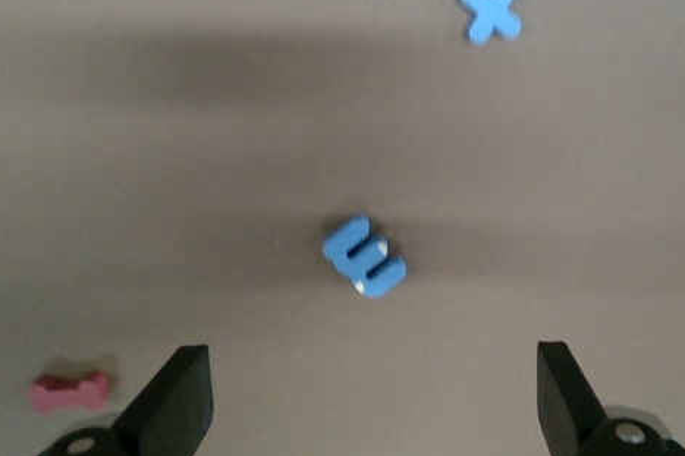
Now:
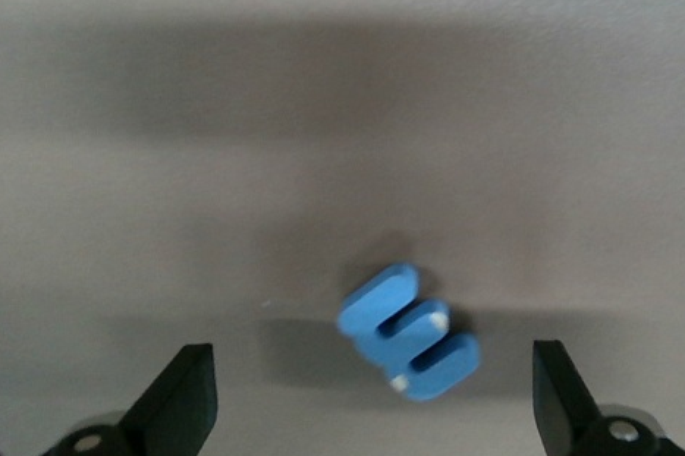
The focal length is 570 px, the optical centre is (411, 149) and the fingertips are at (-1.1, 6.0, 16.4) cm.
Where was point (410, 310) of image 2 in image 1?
[365, 243]
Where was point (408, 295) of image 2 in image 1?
[364, 233]
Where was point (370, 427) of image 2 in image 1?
[342, 316]
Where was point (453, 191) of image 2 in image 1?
[389, 171]
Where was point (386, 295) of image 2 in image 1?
[350, 233]
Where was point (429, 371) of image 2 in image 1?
[377, 279]
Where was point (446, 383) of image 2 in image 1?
[387, 285]
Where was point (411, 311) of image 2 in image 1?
[366, 243]
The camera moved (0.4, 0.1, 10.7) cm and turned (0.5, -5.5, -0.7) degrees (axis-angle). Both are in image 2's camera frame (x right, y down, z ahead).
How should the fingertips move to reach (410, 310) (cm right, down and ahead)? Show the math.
Same point in image 1: (365, 243)
Lens distortion: small
Corrected for the turn = (365, 243) rotated by (-0.5, 5.5, 0.7) degrees = (419, 248)
Parallax in y = 248 − 310 = -62 px
Pixels from centre = 248 − 149 = 99 px
Depth = (focal length × move down − pixels from centre × move ahead) / parallax = (570 × 0.1 − 99 × 10.7) / (-62) = (57 − 1059.3) / (-62) = -1002.3 / (-62) = 16.2 cm
Right of the camera = (x − centre x) × depth / focal length = (410 − 411) × 16.2 / 570 = 0.0 cm
Down from the camera = (y − centre y) × depth / focal length = (310 − 149) × 16.2 / 570 = 4.6 cm
From the fingertips = (right, down, depth) − fingertips = (0.0, 4.6, 16.2) − (-1.1, 6.0, 16.4) = (1.1, -1.4, -0.2) cm
Between the fingers? maybe
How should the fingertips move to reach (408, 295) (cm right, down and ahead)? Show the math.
Same point in image 1: (364, 233)
Lens distortion: small
Corrected for the turn = (364, 233) rotated by (-0.5, 5.5, 0.7) degrees = (418, 238)
Parallax in y = 238 − 295 = -57 px
Pixels from centre = 238 − 149 = 89 px
Depth = (focal length × move down − pixels from centre × move ahead) / parallax = (570 × 0.1 − 89 × 10.7) / (-57) = (57 − 952.3) / (-57) = -895.3 / (-57) = 15.7 cm
Right of the camera = (x − centre x) × depth / focal length = (408 − 411) × 15.7 / 570 = -0.1 cm
Down from the camera = (y − centre y) × depth / focal length = (295 − 149) × 15.7 / 570 = 4.0 cm
From the fingertips = (right, down, depth) − fingertips = (-0.1, 4.0, 15.7) − (-1.1, 6.0, 16.4) = (1.0, -2.0, -0.7) cm
Between the fingers? no
